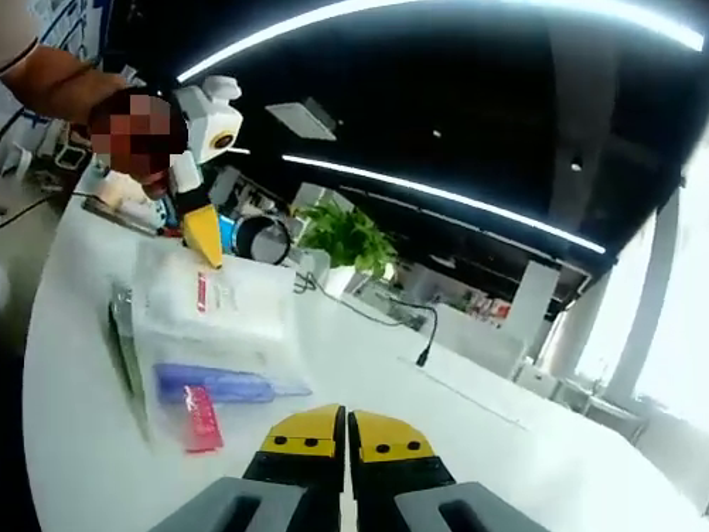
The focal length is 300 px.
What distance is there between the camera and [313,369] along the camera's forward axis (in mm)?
314

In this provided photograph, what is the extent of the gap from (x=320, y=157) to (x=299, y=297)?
180.50 inches

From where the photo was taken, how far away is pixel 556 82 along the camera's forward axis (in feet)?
5.061

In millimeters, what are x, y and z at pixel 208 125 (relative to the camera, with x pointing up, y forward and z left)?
(131, 233, 136)

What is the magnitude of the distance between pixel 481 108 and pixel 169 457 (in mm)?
3030

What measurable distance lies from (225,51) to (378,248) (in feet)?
11.600

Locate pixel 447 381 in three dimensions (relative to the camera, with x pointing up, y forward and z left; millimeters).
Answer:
(-226, 537, -182)

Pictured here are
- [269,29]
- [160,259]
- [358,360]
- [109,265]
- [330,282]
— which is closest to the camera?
[160,259]

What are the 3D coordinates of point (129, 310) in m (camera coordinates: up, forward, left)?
(-0.033, 0.173, 0.165)

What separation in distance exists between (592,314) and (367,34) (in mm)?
4544

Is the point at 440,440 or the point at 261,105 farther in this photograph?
the point at 261,105

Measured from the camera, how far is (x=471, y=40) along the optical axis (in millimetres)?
1655

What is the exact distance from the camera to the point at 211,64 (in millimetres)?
3204

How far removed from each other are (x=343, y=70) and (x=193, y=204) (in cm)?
326.5

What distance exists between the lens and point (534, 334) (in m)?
4.393

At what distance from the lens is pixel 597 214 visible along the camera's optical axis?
8.566ft

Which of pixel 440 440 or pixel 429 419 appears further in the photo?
pixel 429 419

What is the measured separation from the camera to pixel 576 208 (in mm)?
2808

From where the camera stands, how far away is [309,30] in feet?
7.430

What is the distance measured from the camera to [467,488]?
2.01 inches

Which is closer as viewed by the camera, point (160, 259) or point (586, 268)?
point (160, 259)

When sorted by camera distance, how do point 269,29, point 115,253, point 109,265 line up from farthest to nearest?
point 269,29 > point 115,253 > point 109,265

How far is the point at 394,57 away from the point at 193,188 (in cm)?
280.1
